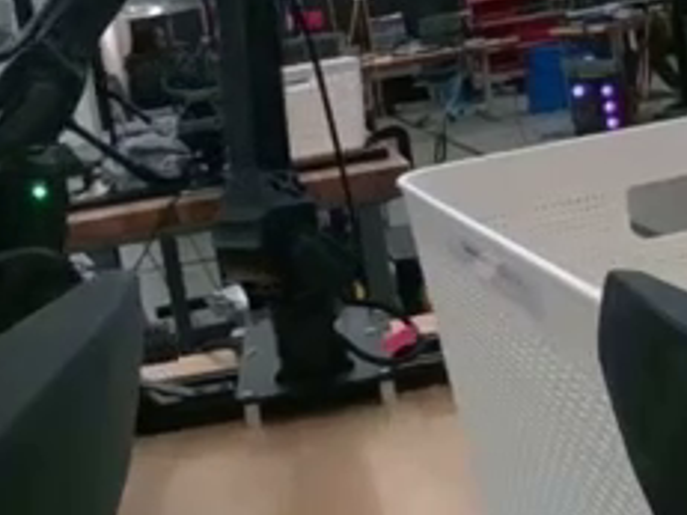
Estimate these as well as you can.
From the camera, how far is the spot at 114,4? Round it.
63 centimetres
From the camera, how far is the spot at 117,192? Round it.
220 centimetres
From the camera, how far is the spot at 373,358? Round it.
78 centimetres
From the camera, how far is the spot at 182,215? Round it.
208 centimetres
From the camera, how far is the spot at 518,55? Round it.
533 centimetres
